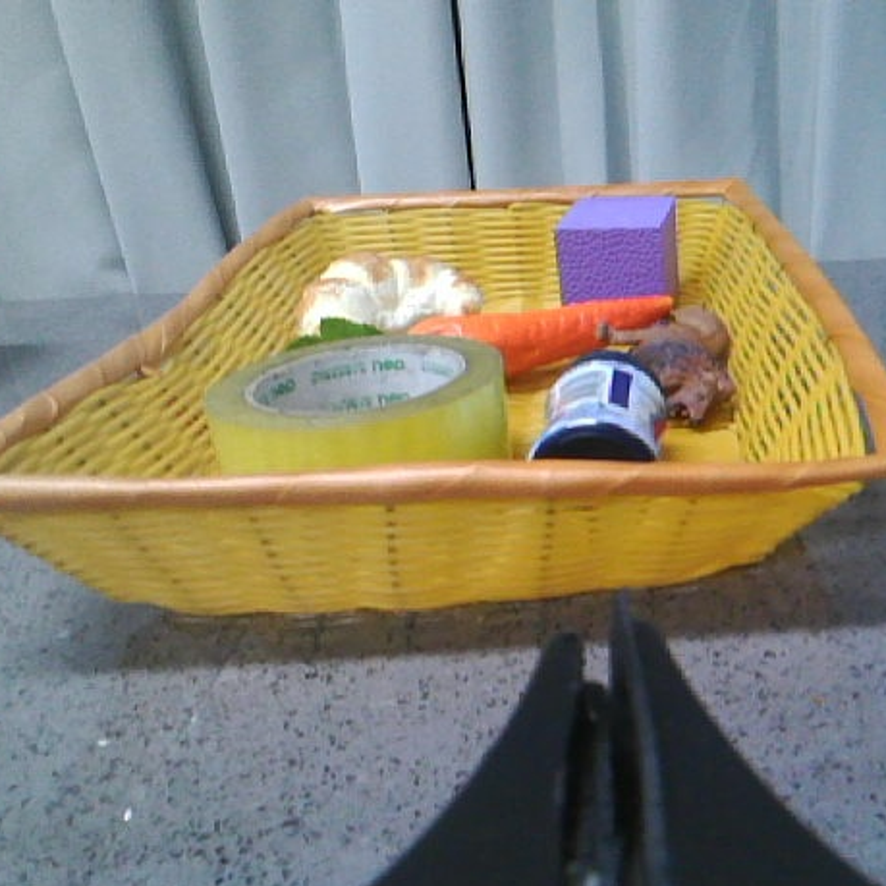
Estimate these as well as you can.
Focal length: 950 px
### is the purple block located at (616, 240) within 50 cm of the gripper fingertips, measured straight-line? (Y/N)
Y

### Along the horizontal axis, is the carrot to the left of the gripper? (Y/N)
Y

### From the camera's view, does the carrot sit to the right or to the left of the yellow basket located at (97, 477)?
Right

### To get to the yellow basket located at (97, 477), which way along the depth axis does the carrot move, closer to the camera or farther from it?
Closer

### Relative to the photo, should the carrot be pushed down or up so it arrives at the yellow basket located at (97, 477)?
Down

